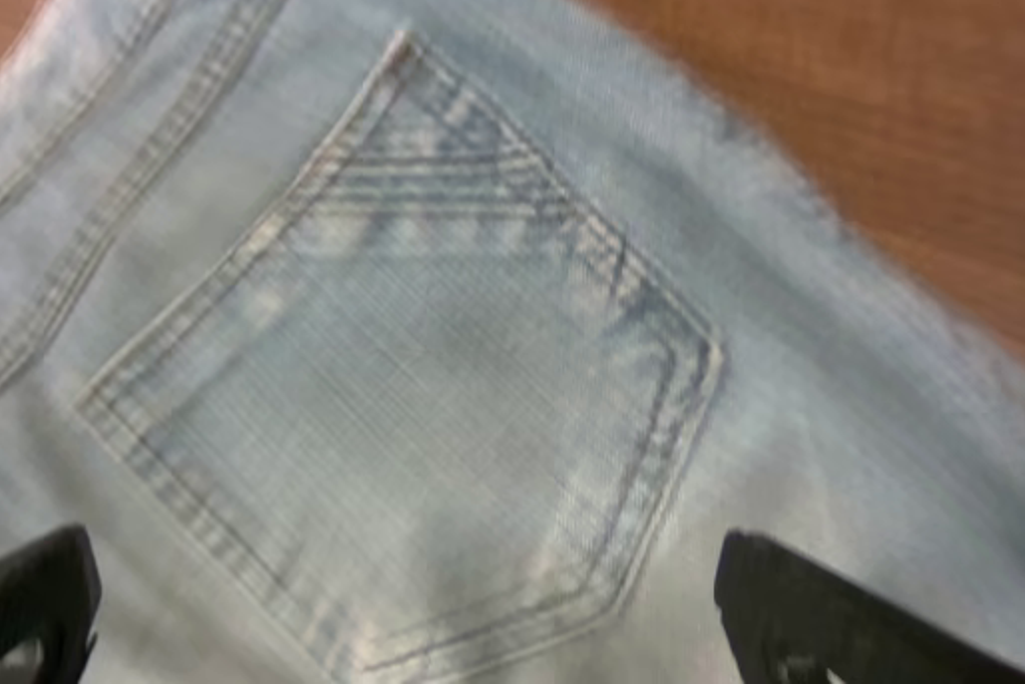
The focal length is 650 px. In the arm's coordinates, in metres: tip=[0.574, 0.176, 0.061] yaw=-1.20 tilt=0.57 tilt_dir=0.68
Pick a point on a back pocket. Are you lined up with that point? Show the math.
Back pocket: at (401, 405)
Where the gripper would land: (471, 496)
Offset right in the image ≈ -0.017 m
Offset up in the image ≈ 0.022 m
Image right, in the arm's axes = (cos(yaw), sin(yaw)) = (cos(-1.20), sin(-1.20)) = (0.362, -0.932)
Image up, in the arm's axes = (-sin(yaw), cos(yaw)) = (0.932, 0.362)
Move = offset right × image right + offset up × image up = -0.017 × (0.362, -0.932) + 0.022 × (0.932, 0.362) = (0.014, 0.024) m
Target = tip + move = (0.574, 0.176) + (0.014, 0.024) = (0.588, 0.200) m
Length of the move = √(0.014² + 0.024²) = 0.028 m
Lined up (within 0.02 m)? 0.028 ≥ 0.02, so no
